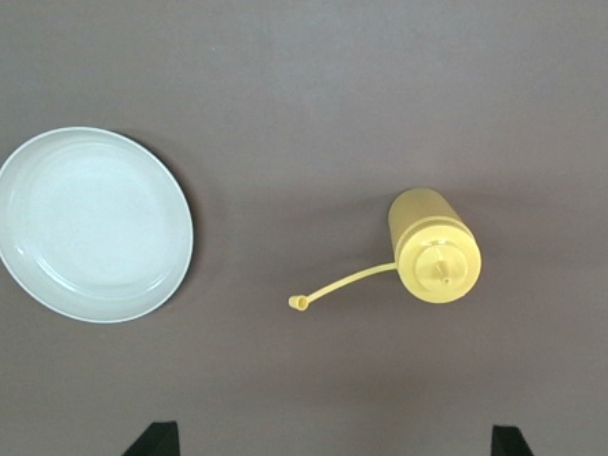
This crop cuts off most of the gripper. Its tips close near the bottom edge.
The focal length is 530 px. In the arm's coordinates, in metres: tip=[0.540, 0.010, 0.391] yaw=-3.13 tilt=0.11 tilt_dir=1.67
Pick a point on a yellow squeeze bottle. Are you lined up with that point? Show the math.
Yellow squeeze bottle: pixel (435, 247)
Spot straight below the gripper: (356, 215)
Offset right in the image ≈ 0.059 m
Offset up in the image ≈ 0.005 m (measured in the arm's xy plane; from this camera angle, the point appears below the landing spot)
Image right, in the arm's axes = (cos(yaw), sin(yaw)) = (cos(-3.13), sin(-3.13)) = (-1.000, -0.012)
Image up, in the arm's axes = (-sin(yaw), cos(yaw)) = (0.012, -1.000)
Move = offset right * image right + offset up * image up = 0.059 * (-1.000, -0.012) + 0.005 * (0.012, -1.000) = (-0.059, -0.006) m
New position = tip + move = (0.540, 0.010) + (-0.059, -0.006) = (0.481, 0.004) m
Distance to move = sqrt((-0.059)^2 + (-0.006)^2) = 0.059 m
Lined up (within 0.02 m)? 0.059 >= 0.02, so no
